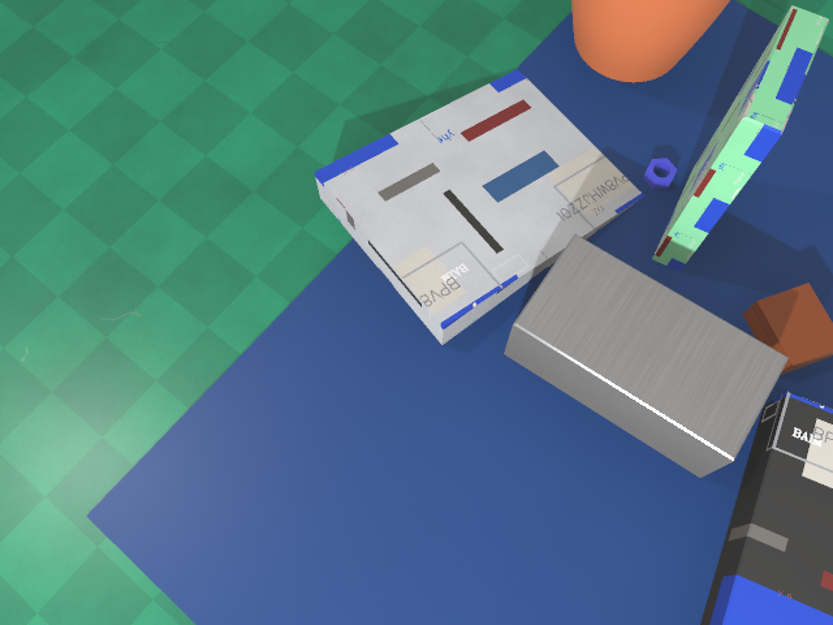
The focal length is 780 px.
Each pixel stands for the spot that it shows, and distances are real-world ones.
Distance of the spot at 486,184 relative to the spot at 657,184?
3.3 in
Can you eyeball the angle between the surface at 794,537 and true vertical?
90°
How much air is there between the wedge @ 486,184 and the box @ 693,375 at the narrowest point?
0.2 in
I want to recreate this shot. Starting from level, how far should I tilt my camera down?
68°
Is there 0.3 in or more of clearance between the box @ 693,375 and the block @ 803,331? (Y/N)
Y
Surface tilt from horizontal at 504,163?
11°
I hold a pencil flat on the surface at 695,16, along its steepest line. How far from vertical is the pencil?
8°
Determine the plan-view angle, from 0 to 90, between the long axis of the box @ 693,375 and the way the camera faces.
55°
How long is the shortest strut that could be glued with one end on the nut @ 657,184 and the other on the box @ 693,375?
2.5 in
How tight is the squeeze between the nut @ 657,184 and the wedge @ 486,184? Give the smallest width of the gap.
0.2 in
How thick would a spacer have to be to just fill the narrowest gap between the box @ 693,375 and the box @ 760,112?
1.1 in
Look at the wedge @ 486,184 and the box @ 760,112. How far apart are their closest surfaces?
0.6 in
